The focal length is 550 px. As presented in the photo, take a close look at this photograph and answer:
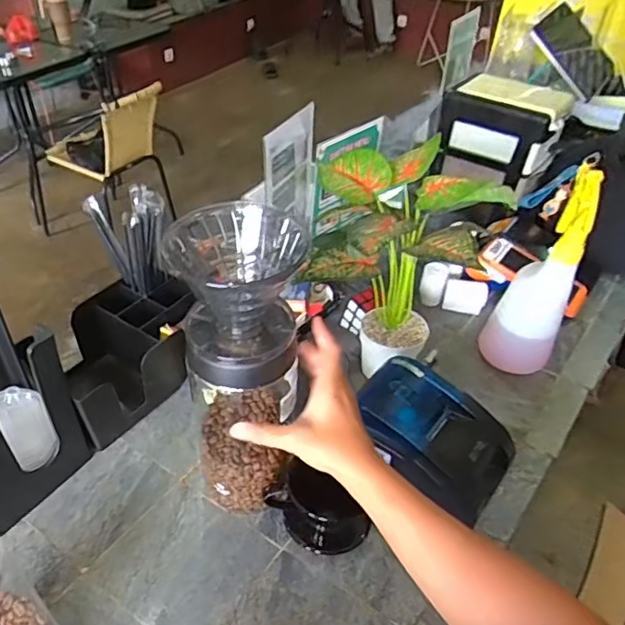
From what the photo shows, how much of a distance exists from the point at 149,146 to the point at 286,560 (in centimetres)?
224.2

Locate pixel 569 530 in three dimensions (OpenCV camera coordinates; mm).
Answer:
(716, 622, 1579)

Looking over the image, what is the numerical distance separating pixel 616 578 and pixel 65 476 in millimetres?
922

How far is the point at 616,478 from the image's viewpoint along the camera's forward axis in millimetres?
1817

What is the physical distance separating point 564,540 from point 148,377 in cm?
139.7

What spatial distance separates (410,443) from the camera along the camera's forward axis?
0.581 m

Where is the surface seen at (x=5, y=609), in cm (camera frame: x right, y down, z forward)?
(-26.3, 25.4, 41.4)

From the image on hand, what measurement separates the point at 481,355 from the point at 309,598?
44.7cm

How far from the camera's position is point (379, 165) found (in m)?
0.671

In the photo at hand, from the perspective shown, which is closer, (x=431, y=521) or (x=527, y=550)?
(x=431, y=521)

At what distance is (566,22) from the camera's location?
1.222 m

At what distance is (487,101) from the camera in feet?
3.243

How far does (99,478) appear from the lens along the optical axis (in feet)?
2.020

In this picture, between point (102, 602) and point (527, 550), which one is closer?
point (102, 602)

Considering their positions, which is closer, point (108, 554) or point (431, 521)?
point (431, 521)

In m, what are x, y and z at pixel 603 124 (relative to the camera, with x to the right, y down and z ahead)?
(0.567, -0.357, 1.259)

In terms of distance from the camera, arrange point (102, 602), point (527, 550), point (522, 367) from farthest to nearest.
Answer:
1. point (527, 550)
2. point (522, 367)
3. point (102, 602)

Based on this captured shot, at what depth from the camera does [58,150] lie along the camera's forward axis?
97.93 inches

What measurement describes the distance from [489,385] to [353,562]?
1.144 feet

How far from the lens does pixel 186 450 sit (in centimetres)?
65.3

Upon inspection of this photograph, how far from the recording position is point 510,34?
63.14 inches

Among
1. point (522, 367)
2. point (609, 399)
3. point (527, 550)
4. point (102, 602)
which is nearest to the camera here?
point (102, 602)

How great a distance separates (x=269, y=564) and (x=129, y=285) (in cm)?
41.6
